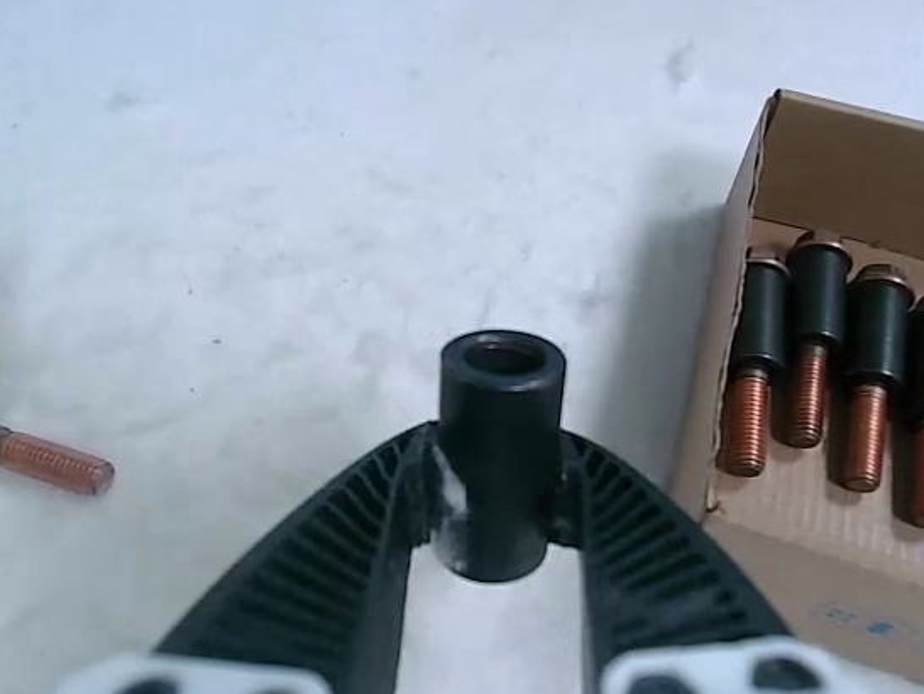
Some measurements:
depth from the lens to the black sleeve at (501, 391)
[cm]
It's 11.5 cm away.
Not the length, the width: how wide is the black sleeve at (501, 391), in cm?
Something like 2.1 cm.
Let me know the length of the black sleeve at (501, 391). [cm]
Approximately 4.2 cm.
